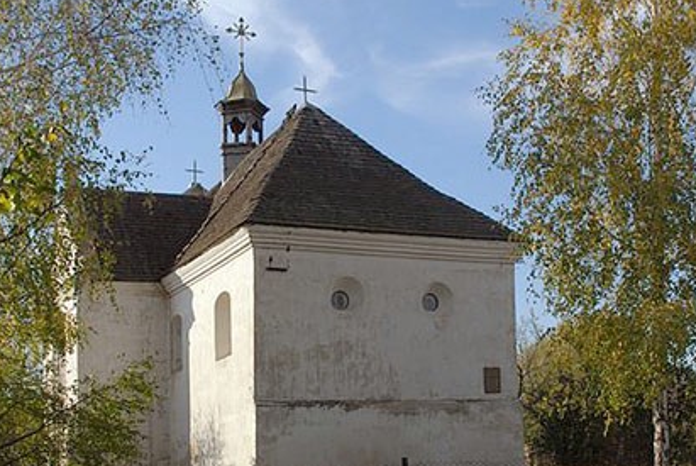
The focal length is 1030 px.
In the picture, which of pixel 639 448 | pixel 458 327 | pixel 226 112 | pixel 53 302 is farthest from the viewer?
pixel 226 112

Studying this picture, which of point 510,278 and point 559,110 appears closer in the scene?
point 559,110

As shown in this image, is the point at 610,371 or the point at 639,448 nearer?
the point at 610,371

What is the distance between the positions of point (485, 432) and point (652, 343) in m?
7.08

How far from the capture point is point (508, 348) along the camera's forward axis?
19819mm

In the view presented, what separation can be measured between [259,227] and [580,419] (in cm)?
934

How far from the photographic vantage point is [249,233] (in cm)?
1766

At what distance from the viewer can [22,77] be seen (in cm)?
1097

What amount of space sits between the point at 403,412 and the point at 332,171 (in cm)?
473

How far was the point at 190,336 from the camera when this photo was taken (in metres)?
21.1

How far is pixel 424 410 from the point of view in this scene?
1885 cm

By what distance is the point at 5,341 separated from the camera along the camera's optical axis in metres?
10.3

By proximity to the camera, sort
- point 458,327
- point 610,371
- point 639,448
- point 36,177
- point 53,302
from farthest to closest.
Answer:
point 639,448 → point 458,327 → point 610,371 → point 53,302 → point 36,177

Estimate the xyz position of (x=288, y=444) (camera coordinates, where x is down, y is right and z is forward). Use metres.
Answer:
(3.60, -1.01, 17.47)

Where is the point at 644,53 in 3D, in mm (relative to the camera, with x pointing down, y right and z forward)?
(-2368, 3911, 13685)

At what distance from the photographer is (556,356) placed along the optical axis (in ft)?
48.3

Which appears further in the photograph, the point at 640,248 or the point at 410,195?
the point at 410,195

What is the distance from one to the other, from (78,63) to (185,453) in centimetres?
1177

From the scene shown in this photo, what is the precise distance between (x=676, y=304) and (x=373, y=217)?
22.7 feet

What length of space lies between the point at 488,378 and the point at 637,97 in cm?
748

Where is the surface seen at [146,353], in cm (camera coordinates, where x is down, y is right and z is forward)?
(262, -439, 2241)

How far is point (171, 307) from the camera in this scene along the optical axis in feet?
73.9

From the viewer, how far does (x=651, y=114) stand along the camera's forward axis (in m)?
13.9
